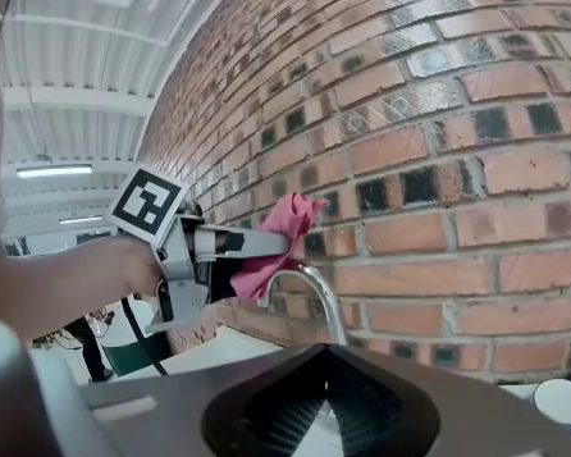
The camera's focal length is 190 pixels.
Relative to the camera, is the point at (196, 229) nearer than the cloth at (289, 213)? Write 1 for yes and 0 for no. 1
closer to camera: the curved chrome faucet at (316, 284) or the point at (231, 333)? The curved chrome faucet at (316, 284)
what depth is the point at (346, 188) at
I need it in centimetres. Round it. Approximately 29 cm
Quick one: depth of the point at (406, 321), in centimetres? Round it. Approximately 22 cm
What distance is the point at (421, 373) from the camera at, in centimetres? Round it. Approximately 5 cm
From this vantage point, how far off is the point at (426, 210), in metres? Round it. Approximately 0.21 m
